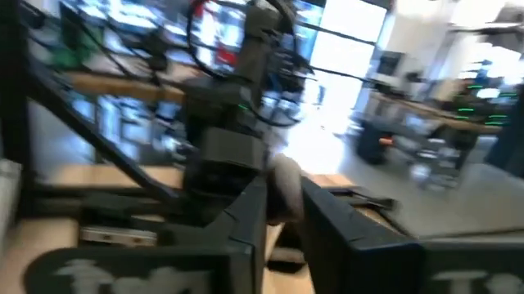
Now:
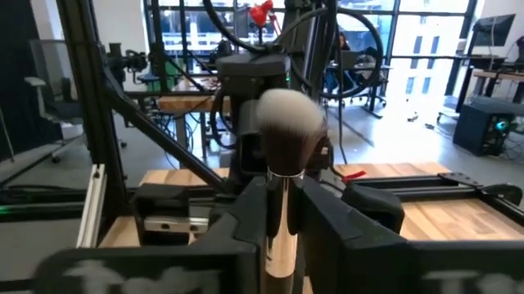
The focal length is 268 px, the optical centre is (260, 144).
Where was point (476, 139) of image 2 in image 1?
[370, 151]
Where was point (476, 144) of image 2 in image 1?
[370, 155]
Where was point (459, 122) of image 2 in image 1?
[362, 135]
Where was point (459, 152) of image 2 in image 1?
[357, 160]
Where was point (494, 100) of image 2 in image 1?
[385, 119]
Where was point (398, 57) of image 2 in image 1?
[315, 69]
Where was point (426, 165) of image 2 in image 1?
[335, 177]
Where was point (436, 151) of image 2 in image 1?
[340, 158]
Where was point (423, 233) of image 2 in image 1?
hidden
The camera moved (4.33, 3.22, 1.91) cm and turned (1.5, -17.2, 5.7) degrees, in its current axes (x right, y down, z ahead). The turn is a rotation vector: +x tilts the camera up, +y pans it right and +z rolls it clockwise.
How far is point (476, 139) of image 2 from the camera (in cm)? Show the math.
In image 1: (370, 151)
Lens distortion: small
Corrected for the turn = (370, 151) rotated by (-1.5, 17.2, -5.7) degrees = (482, 142)
Parallax in x = 482 - 476 = 6 px, too small to triangulate
Depth ≈ 283.8 cm
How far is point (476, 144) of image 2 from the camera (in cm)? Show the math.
In image 1: (370, 155)
Lens distortion: small
Corrected for the turn = (370, 155) rotated by (-1.5, 17.2, -5.7) degrees = (482, 147)
Parallax in x = 482 - 476 = 6 px, too small to triangulate
Depth ≈ 282.0 cm
